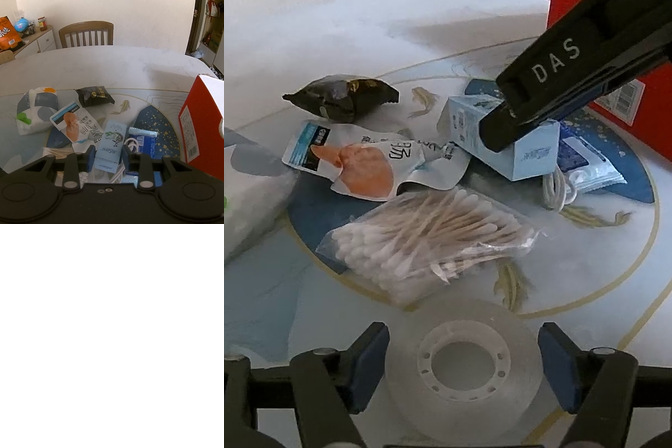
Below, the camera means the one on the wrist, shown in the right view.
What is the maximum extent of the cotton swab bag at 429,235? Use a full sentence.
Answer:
In the real world, the longest dimension of the cotton swab bag at 429,235 is about 3.2 inches.
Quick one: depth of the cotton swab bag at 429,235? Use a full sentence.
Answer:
The cotton swab bag at 429,235 appears at a camera distance of 7.3 inches.
